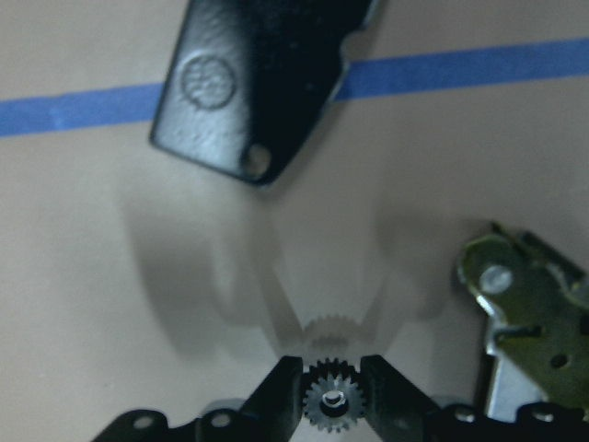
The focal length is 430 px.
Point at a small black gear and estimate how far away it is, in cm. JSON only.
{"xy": [328, 400], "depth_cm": 12.2}
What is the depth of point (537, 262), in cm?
11.6
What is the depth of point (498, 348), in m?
0.136
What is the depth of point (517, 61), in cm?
11.8
